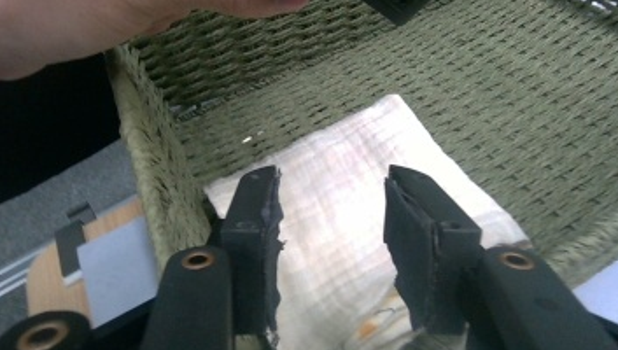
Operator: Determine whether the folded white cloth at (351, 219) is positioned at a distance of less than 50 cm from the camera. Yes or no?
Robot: Yes.
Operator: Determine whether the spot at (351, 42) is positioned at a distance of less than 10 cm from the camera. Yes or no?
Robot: No.
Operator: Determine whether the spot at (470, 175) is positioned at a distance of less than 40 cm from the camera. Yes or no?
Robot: Yes.
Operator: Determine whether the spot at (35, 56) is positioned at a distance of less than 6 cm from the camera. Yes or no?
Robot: No.
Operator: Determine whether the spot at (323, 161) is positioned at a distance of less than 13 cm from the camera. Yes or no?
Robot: No.
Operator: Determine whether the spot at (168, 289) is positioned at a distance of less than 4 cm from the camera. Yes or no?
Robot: No.
